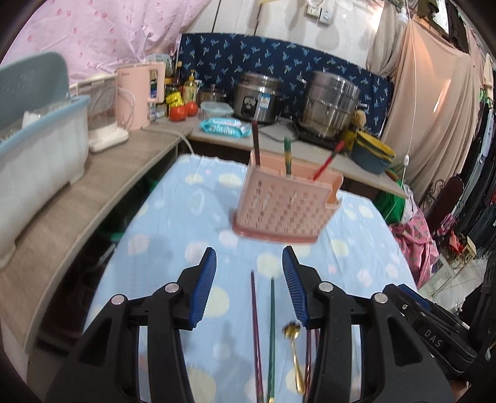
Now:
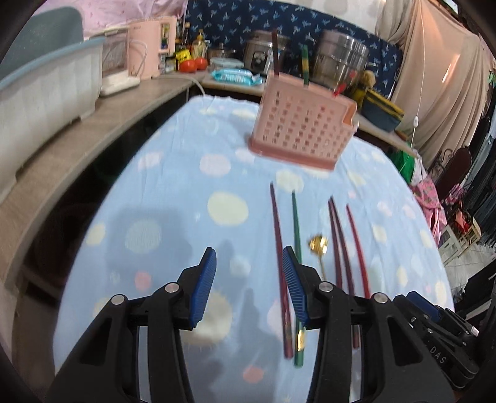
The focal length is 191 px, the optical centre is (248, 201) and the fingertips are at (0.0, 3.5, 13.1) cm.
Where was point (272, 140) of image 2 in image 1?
[254, 225]
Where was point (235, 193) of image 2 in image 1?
[217, 284]
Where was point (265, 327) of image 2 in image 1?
[242, 396]
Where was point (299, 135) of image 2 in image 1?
[281, 219]
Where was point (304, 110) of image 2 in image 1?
[286, 197]
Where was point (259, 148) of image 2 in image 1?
[242, 230]
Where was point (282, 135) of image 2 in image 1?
[264, 219]
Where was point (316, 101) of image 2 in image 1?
[299, 188]
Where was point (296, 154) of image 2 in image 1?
[278, 235]
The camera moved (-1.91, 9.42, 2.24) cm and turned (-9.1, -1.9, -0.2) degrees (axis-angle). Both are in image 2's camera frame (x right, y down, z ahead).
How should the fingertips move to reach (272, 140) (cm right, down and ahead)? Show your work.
In image 1: (254, 225)
Lens distortion: small
Without the rotation = (254, 225) rotated by (9.1, 1.9, 0.2) degrees = (260, 195)
Disparity in y = 195 - 140 = 55 px
Pixels from centre = 195 - 201 = -6 px
Depth = (focal length * move down - pixels from centre * move ahead) / disparity = (191 * 9.42 - (-6) * 2.24) / 55 = (1799.22 - (-13.44)) / 55 = 1812.66 / 55 = 33.0 cm
Right of the camera ≈ 4.3 cm
Down from the camera ≈ -10.8 cm
Offset = (right, down, depth) - fingertips = (4.3, -10.8, 33.0) - (0.0, 3.5, 13.1) = (4.3, -14.3, 19.9) cm
If I closed now, would that point be between the fingertips? no
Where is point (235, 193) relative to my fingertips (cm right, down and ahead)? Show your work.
In image 1: (217, 284)
Lens distortion: too large to triangulate
Estimated depth ≈ 26.6 cm
Right of the camera = (x - centre x) * depth / focal length = (235 - 248) * 26.6 / 191 = -1.8 cm
Down from the camera = (y - centre y) * depth / focal length = (193 - 201) * 26.6 / 191 = -1.1 cm
Offset = (right, down, depth) - fingertips = (-1.8, -1.1, 26.6) - (0.0, 3.5, 13.1) = (-1.8, -4.6, 13.5) cm
If I closed now, would that point be between the fingertips? no
